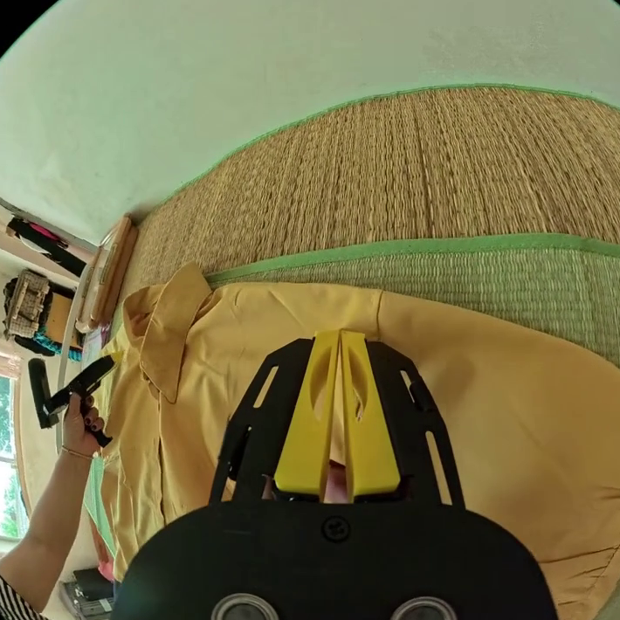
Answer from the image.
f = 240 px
What's the depth of the spot at [481, 318] in this frame?
5.5 in
Okay, how far behind the spot at [440, 309] does the spot at [132, 429] sit?
7.3 in
What depth would a depth sensor at the camera report for the spot at [197, 439]?
9.1 in
From where this photo was taken, how far away is the spot at [521, 335]?
4.8 in
What's the depth to the spot at [336, 181]?
10.1 in
Depth estimate for the spot at [257, 462], please.
2.4 in
